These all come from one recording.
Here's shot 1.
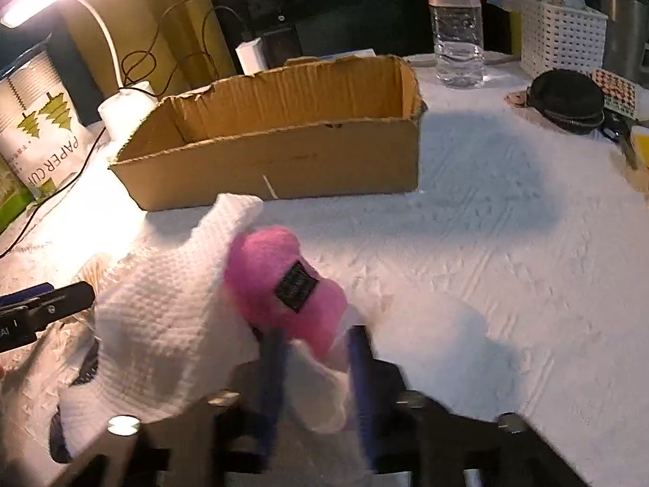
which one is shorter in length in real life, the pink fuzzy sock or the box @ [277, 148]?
pink fuzzy sock
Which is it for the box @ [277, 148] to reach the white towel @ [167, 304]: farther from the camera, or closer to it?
closer
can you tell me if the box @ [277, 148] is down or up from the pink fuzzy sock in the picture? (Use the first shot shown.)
up
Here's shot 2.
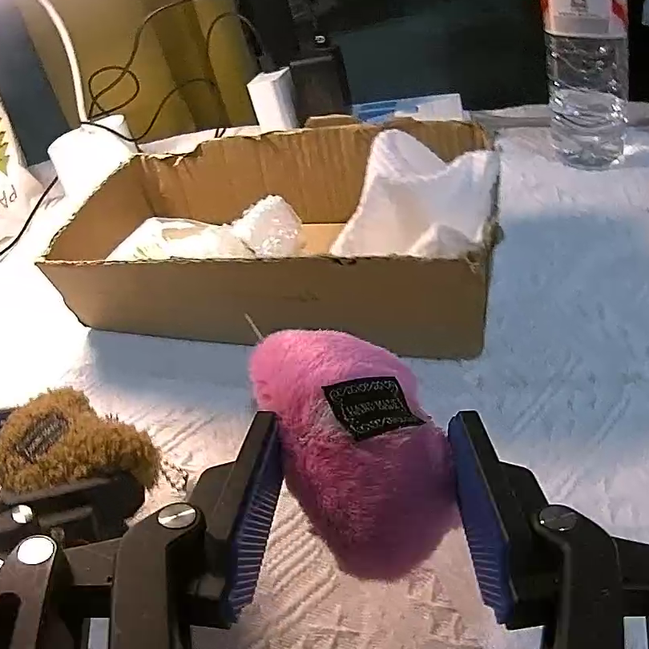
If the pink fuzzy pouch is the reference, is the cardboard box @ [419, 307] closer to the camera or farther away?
farther
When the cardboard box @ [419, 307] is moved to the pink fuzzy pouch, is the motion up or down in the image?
down
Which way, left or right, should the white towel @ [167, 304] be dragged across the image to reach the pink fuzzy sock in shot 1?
right
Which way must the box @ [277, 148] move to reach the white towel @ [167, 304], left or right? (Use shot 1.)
left
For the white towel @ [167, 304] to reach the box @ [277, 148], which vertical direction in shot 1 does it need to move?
up
